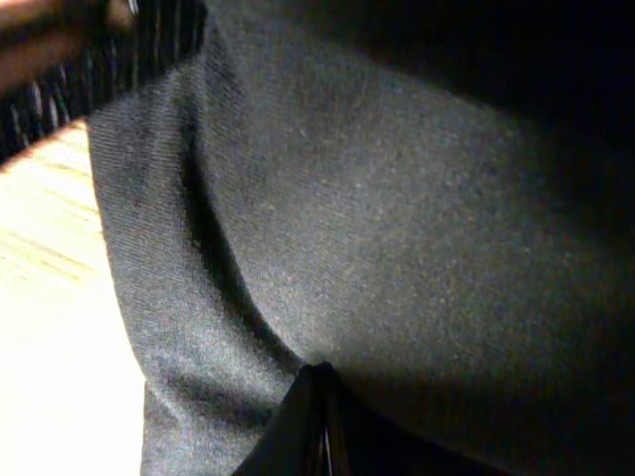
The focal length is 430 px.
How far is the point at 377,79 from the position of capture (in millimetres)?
84

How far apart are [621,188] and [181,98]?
0.310ft

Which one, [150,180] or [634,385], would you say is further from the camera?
[150,180]

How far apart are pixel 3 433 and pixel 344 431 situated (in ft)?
0.90

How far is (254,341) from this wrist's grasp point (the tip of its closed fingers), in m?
0.03

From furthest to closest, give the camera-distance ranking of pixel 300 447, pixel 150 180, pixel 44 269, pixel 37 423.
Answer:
pixel 37 423
pixel 44 269
pixel 150 180
pixel 300 447

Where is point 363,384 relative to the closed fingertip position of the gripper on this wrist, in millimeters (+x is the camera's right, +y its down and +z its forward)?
(9, 1, 8)

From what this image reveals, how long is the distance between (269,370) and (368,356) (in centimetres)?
2.8

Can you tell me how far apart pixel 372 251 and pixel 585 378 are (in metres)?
0.05

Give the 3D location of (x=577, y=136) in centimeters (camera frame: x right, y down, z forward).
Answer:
(4.6, -1.8, 7.4)

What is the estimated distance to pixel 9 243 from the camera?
6.42 inches

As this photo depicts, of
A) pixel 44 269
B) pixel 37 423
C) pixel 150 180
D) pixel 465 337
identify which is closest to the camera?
pixel 465 337

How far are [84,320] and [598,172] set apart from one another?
0.538ft

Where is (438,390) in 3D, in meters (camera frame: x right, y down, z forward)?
(0.028, 0.035, 0.097)

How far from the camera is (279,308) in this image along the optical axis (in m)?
0.11

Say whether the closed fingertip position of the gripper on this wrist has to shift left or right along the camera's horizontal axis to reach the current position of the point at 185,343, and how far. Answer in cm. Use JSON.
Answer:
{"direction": "left", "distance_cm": 3.9}

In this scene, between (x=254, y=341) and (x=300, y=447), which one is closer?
(x=300, y=447)

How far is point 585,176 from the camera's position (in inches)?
2.95

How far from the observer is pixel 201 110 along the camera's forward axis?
104 millimetres

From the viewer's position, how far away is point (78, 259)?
0.14m

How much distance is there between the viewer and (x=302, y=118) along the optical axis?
95 millimetres

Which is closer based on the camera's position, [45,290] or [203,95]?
[203,95]

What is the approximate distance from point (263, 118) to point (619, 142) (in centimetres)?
7.1

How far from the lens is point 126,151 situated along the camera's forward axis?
4.55 inches

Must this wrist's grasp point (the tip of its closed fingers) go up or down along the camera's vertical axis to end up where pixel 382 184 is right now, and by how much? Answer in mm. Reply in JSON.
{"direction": "up", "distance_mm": 46}

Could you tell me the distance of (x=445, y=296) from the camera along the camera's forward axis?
92mm

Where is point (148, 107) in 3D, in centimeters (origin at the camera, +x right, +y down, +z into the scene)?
(-4.2, -3.3, 10.8)
